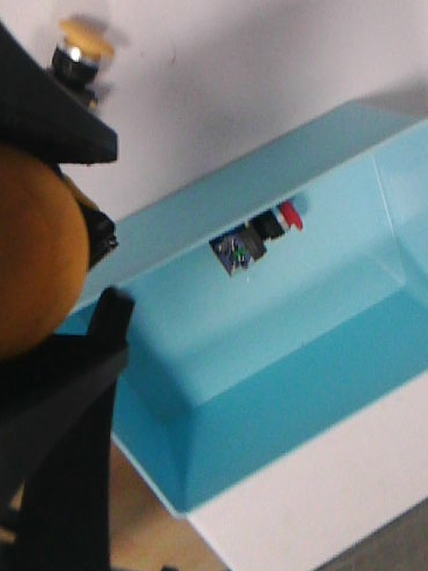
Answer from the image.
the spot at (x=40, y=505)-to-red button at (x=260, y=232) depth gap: 0.348 m
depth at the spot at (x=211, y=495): 0.520 m
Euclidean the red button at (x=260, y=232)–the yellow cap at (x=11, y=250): 0.421 m
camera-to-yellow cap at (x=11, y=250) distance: 0.087 m
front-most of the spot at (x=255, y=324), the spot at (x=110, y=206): The spot at (x=110, y=206)
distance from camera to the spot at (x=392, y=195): 0.527 m
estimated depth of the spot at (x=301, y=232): 0.532 m
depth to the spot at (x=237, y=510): 0.714 m
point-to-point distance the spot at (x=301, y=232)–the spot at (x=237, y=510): 0.374 m
